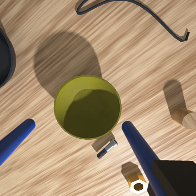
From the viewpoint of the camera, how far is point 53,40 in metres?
0.217

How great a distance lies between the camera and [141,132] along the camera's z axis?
27.2cm

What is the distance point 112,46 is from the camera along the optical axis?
0.745 feet

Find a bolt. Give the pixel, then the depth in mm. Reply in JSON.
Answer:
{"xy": [107, 148], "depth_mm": 261}

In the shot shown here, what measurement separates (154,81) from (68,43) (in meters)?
0.193

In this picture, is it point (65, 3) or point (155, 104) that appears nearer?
point (65, 3)

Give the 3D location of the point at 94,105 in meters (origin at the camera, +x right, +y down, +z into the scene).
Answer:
(-0.008, 0.017, 0.247)

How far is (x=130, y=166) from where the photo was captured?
292mm

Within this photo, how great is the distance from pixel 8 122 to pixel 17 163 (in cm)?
11.7

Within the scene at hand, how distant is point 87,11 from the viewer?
20.7cm

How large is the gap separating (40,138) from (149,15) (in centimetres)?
34.9

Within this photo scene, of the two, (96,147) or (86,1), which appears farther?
(96,147)

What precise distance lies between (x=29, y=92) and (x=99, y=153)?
0.214m

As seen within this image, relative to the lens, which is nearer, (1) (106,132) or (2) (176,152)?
(1) (106,132)

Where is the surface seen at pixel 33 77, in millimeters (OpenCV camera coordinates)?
(-140, -43, 230)

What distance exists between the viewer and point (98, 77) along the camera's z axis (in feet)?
0.651

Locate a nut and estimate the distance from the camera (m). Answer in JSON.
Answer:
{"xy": [138, 186], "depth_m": 0.295}

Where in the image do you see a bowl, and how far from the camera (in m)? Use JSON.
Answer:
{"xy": [87, 107], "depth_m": 0.247}

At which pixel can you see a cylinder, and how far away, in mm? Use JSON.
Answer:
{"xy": [186, 118], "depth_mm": 234}

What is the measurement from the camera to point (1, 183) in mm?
287

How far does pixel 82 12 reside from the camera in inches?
8.13
